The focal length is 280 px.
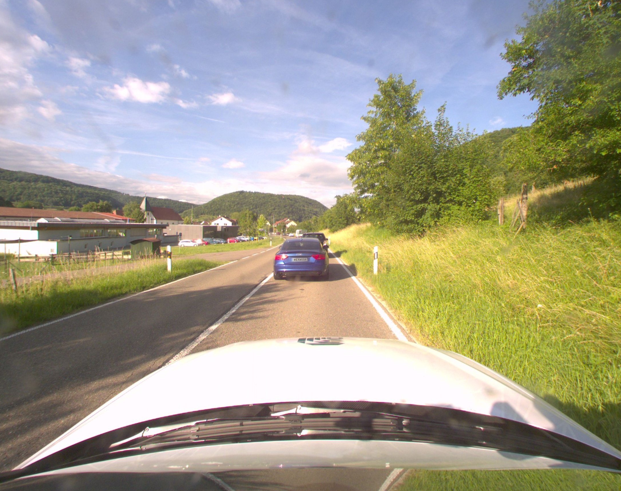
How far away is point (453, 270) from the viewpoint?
6.79 m

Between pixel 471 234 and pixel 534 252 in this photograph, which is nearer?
pixel 534 252

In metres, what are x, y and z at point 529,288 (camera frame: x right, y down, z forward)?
(3.95, 0.76, 4.95)

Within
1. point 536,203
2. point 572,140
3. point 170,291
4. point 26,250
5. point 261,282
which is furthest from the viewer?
point 26,250

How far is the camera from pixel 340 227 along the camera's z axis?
56687 millimetres

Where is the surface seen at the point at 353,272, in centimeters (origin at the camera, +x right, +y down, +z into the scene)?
(174, 103, 1104)

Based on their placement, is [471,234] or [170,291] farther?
[471,234]

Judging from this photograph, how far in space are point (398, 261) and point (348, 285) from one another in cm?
304

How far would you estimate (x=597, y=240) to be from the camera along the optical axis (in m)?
5.98

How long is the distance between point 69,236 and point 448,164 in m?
58.4

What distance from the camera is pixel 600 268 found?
4648 mm

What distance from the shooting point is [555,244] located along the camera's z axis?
5.83m

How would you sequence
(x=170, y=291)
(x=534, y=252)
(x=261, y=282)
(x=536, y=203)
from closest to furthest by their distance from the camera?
(x=534, y=252) → (x=170, y=291) → (x=261, y=282) → (x=536, y=203)

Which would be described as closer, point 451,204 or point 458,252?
point 458,252

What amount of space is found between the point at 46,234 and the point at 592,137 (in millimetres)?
60586

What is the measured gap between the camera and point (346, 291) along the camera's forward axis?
24.0ft

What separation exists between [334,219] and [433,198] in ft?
155

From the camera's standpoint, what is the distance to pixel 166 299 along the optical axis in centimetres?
666

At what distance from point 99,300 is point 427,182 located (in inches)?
590

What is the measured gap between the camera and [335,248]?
86.1 ft

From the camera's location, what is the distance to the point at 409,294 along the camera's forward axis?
19.9 ft

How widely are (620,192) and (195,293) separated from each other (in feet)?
34.4

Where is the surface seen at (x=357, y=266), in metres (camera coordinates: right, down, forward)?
(1.98, 0.84, 11.41)
